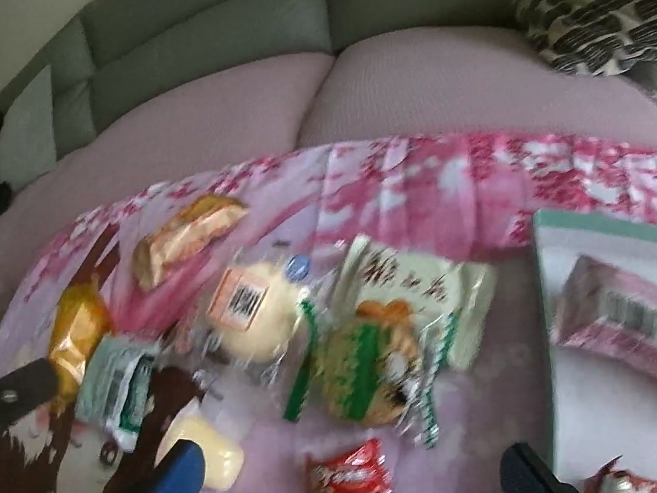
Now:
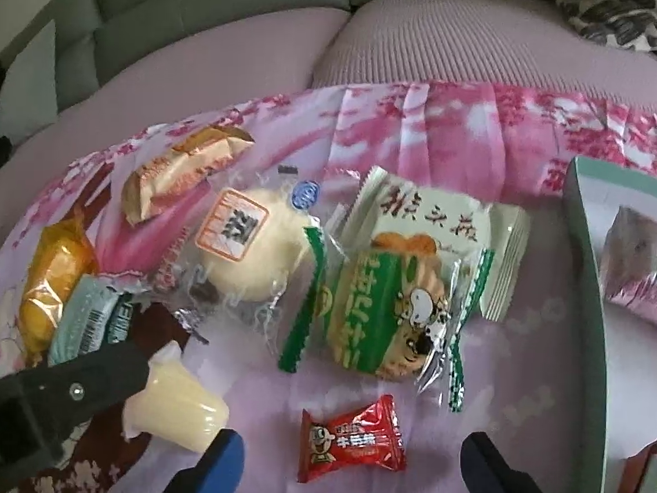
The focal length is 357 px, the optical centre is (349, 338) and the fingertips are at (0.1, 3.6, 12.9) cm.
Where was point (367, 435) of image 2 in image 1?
[359, 471]
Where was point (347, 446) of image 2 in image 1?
[342, 481]
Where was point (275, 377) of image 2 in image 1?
[281, 427]
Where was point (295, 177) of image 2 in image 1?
[288, 250]
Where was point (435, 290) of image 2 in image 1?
[408, 351]
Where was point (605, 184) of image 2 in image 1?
[567, 231]
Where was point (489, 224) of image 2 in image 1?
[458, 284]
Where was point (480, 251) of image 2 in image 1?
[447, 313]
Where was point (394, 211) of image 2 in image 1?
[374, 280]
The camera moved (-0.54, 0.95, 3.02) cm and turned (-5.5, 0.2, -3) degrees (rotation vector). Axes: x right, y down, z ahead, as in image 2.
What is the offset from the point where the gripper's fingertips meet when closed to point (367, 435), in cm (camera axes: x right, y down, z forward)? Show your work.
Same point in image 1: (359, 471)
Lens distortion: small
Without the rotation = (359, 471) rotated by (5.5, -0.2, 3) degrees = (352, 434)
Parallax in x = 352 - 367 = -15 px
Pixels from centre = 352 - 349 = 3 px
Depth = (focal length × move right - pixels from centre × move ahead) / parallax = (357 × (-0.54) - 3 × 3.02) / (-15) = (-192.78 - 9.06) / (-15) = -201.84 / (-15) = 13.5 cm
Right of the camera = (x - centre x) × depth / focal length = (367 - 349) × 13.5 / 357 = 0.7 cm
Down from the camera = (y - centre y) × depth / focal length = (435 - 338) × 13.5 / 357 = 3.7 cm
From the fingertips = (right, down, depth) - fingertips = (0.7, 3.7, 13.5) - (0.1, 3.6, 12.9) = (0.6, 0.1, 0.6) cm
Between the fingers? maybe
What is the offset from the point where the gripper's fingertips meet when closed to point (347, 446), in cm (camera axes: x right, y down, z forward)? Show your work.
Same point in image 1: (342, 481)
Lens distortion: small
Without the rotation = (342, 481) rotated by (5.5, -0.2, 3) degrees = (335, 442)
Parallax in x = 335 - 347 = -12 px
Pixels from centre = 335 - 349 = -14 px
Depth = (focal length × move right - pixels from centre × move ahead) / parallax = (357 × (-0.54) - (-14) × 3.02) / (-12) = (-192.78 - (-42.28)) / (-12) = -150.5 / (-12) = 12.5 cm
Right of the camera = (x - centre x) × depth / focal length = (347 - 349) × 12.5 / 357 = -0.1 cm
Down from the camera = (y - centre y) × depth / focal length = (446 - 338) × 12.5 / 357 = 3.8 cm
From the fingertips = (right, down, depth) - fingertips = (-0.1, 3.8, 12.5) - (0.1, 3.6, 12.9) = (-0.2, 0.2, -0.4) cm
Between the fingers? yes
